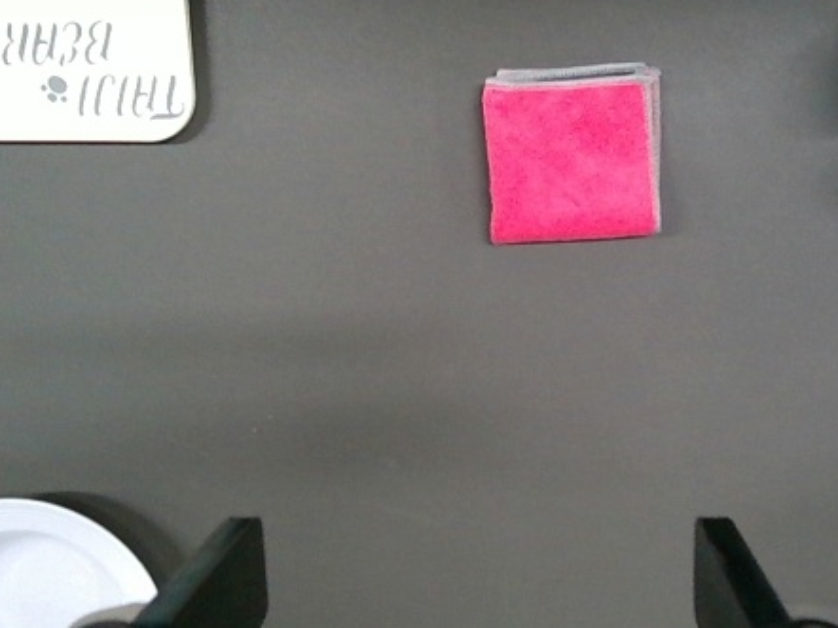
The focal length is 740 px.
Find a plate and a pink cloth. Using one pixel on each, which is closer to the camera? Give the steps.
Plate: at (4, 573), depth ≈ 60.7 cm
Pink cloth: at (573, 133), depth ≈ 51.4 cm
Depths: 51.4 < 60.7
Answer: pink cloth
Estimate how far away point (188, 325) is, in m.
0.57
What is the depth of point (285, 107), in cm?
53.4
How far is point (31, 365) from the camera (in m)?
0.58
